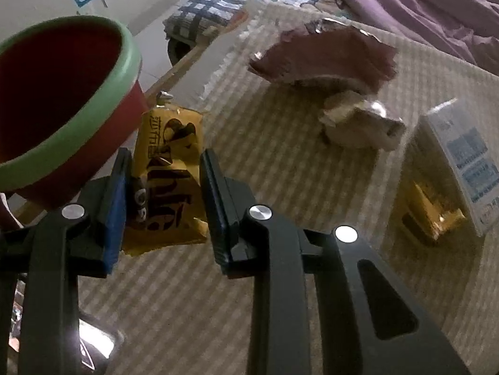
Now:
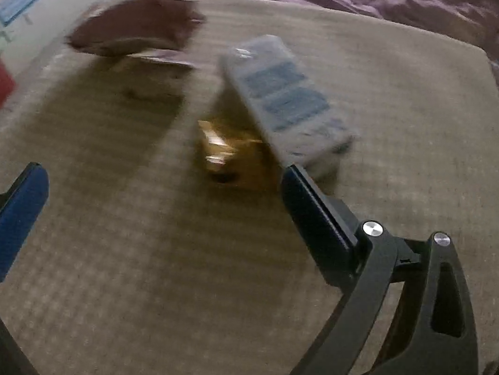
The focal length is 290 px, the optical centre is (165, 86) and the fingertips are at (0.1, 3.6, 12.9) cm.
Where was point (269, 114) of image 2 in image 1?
[468, 184]
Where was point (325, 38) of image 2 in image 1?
[476, 97]
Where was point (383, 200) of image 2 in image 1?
out of view
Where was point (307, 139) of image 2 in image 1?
[489, 209]
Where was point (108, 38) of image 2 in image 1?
[301, 70]
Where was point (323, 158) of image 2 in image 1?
[492, 224]
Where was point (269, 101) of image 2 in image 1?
[467, 171]
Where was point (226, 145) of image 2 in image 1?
[440, 214]
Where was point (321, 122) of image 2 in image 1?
[497, 193]
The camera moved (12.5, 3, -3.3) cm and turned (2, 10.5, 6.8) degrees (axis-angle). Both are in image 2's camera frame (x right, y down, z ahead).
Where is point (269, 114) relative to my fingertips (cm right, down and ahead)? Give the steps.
Match in image 1: (468, 184)
Lens distortion: too large to triangulate
Estimated depth ≈ 16.9 cm
Right of the camera ≈ 6.4 cm
Down from the camera ≈ 1.7 cm
From the fingertips = (right, down, depth) - fingertips = (6.4, 1.7, 16.9) - (0.1, 3.6, 12.9) = (6.3, -1.9, 4.0) cm
Between the fingers? no
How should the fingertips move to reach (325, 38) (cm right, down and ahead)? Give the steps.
Match in image 1: (476, 97)
Lens distortion: too large to triangulate
Estimated depth ≈ 25.0 cm
Right of the camera ≈ 15.7 cm
Down from the camera ≈ -4.7 cm
From the fingertips = (right, down, depth) - fingertips = (15.7, -4.7, 25.0) - (0.1, 3.6, 12.9) = (15.6, -8.3, 12.1) cm
Between the fingers? no
